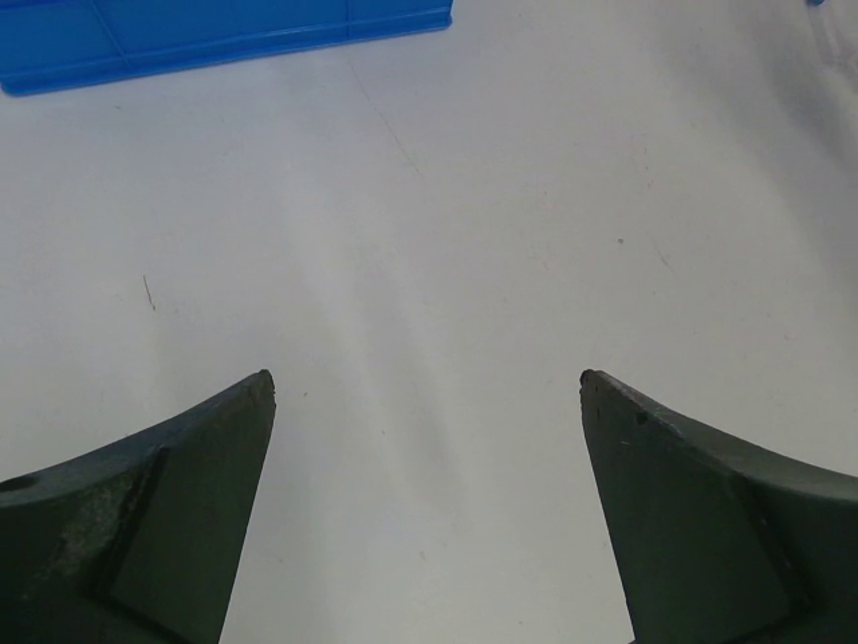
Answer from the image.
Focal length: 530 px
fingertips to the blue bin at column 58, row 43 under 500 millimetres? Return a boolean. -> True
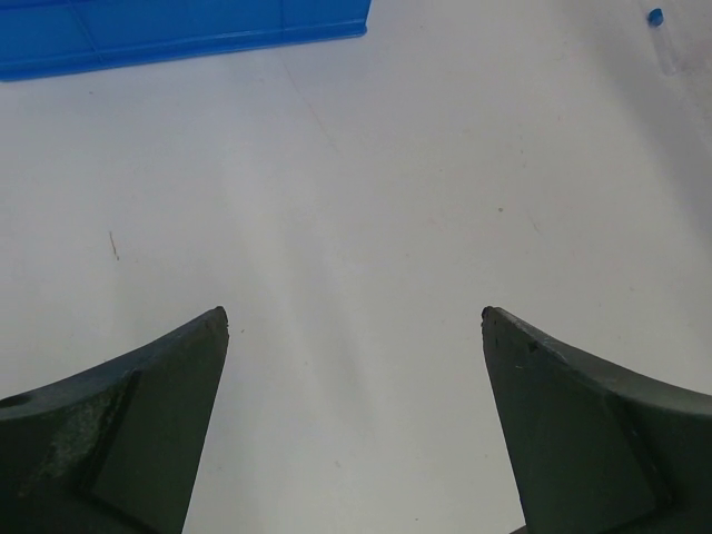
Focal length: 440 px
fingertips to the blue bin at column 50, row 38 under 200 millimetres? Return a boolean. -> False
